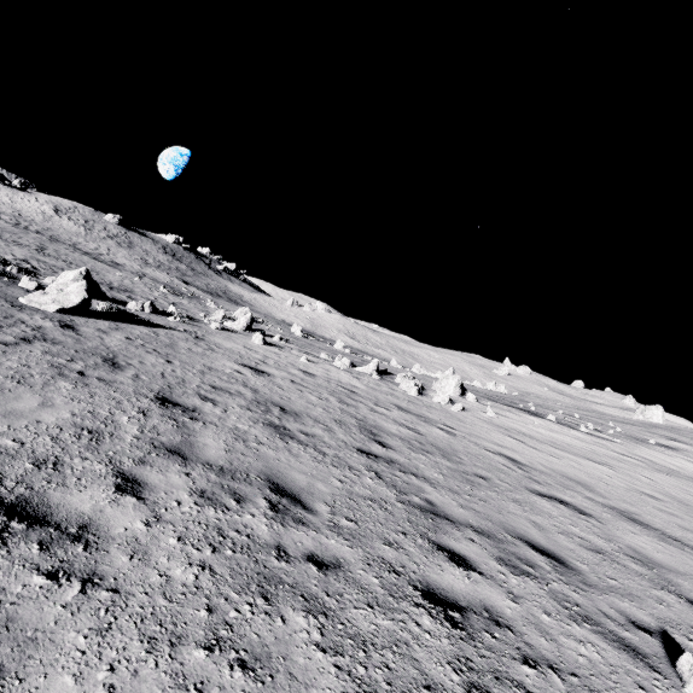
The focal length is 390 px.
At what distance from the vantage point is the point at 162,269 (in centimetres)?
6651

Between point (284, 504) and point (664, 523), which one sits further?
point (664, 523)

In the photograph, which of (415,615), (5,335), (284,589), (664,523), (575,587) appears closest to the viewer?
(284,589)

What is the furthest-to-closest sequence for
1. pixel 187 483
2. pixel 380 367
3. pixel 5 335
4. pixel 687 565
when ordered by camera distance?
1. pixel 380 367
2. pixel 5 335
3. pixel 687 565
4. pixel 187 483

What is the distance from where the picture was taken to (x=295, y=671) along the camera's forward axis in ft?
9.37

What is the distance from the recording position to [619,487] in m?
11.8

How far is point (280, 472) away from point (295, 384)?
7032 millimetres

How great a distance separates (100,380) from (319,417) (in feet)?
15.9

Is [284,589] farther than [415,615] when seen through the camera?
No

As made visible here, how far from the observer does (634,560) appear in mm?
6840

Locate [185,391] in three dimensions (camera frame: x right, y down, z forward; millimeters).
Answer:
(-3540, 990, 8503)

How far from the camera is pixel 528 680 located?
3.48m

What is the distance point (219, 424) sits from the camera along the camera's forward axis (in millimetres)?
7212

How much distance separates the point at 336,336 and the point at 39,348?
71.1 metres

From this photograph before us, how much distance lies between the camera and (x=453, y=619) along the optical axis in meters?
3.94

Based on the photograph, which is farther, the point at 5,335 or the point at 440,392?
the point at 440,392

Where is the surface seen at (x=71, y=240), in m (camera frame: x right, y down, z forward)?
(-38.65, -14.85, 53.60)

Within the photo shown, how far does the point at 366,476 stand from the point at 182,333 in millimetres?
12308

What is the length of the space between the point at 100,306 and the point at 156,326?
2237mm

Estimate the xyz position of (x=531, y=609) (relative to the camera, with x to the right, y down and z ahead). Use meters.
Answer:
(2.11, 2.99, 4.54)

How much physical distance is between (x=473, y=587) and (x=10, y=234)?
4550 cm

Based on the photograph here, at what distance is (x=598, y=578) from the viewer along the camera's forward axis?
5794mm

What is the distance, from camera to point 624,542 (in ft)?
24.7
